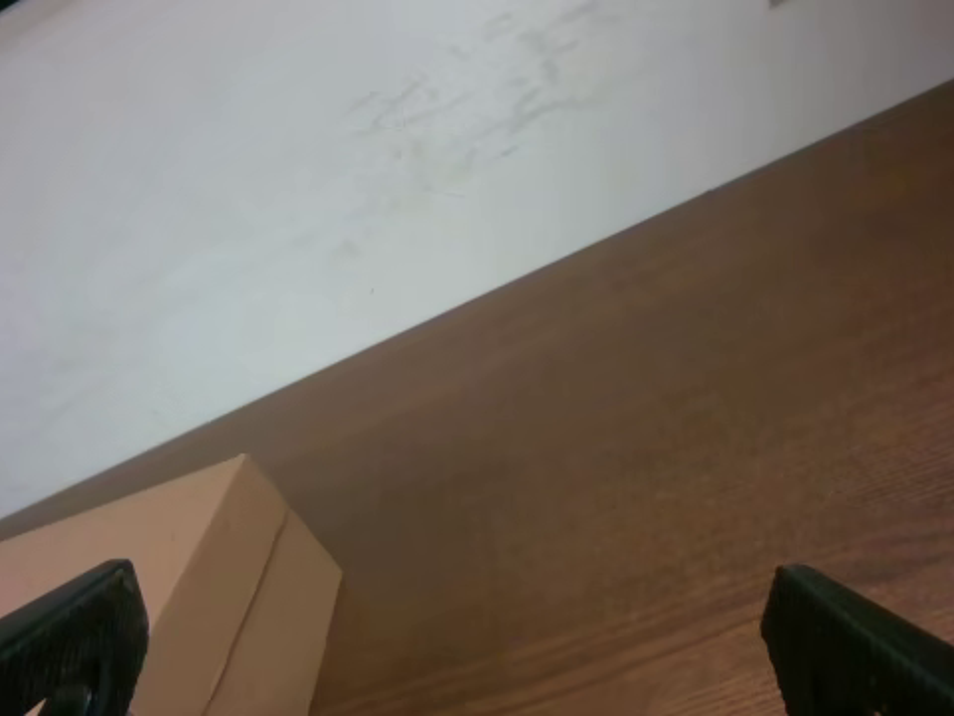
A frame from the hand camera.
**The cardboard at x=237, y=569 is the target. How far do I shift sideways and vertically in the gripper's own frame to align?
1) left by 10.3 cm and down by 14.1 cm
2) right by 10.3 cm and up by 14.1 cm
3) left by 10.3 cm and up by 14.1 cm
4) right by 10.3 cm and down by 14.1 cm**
1)

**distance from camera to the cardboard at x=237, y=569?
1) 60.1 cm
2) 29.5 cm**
2)

